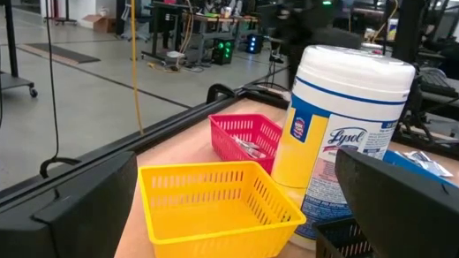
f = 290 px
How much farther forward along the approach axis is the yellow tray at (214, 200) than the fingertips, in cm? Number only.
19.7
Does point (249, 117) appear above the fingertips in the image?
yes
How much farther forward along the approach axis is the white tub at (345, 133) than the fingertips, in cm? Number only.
13.3
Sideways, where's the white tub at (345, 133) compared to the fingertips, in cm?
right 11.1
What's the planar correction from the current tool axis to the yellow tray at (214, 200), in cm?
left 0.4; down 16.9
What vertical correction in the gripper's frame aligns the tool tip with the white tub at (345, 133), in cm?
down 5.0
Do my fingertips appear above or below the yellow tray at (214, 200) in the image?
above
